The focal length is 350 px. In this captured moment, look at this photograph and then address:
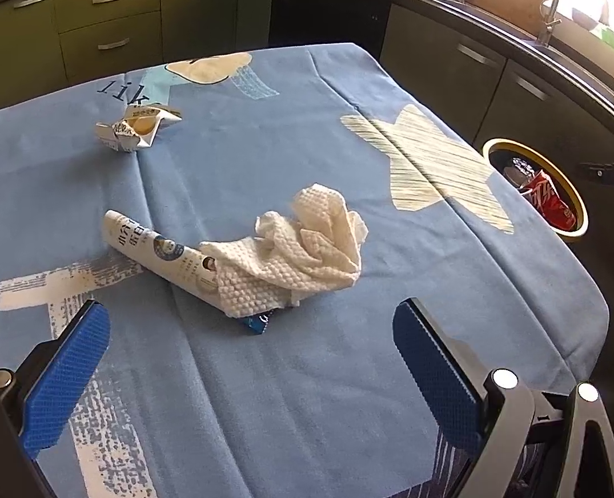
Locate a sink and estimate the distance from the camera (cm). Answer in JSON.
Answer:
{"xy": [493, 19], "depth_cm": 94.3}

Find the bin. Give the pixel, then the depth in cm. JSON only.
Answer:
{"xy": [536, 187], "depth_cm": 47.7}

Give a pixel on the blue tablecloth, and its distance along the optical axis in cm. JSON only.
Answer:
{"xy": [192, 404], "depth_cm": 17.9}

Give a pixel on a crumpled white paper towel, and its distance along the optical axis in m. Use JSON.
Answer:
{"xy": [301, 250], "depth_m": 0.228}

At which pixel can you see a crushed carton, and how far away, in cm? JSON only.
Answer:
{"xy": [135, 127], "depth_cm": 27.8}

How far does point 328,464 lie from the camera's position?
172mm

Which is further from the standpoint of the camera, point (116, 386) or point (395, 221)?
point (395, 221)

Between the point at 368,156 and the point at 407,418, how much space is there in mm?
253

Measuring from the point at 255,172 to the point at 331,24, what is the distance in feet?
3.430

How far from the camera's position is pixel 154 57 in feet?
4.259

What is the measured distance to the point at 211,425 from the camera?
0.174 meters

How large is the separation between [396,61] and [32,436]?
3.770 ft

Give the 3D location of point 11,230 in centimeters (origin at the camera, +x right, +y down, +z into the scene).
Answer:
(-23.8, -0.8, 21.3)

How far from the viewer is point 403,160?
14.15 inches

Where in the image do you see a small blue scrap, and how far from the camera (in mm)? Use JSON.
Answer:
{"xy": [256, 322], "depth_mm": 214}

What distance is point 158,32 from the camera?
122.1cm

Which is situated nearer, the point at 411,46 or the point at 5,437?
the point at 5,437

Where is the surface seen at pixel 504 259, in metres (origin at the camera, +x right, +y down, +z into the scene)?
(0.188, 0.015, 0.295)

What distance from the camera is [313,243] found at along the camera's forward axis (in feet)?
0.758

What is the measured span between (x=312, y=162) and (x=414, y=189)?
0.104 m

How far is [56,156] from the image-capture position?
26.8 centimetres

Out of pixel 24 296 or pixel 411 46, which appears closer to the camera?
pixel 24 296

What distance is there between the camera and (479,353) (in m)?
0.232
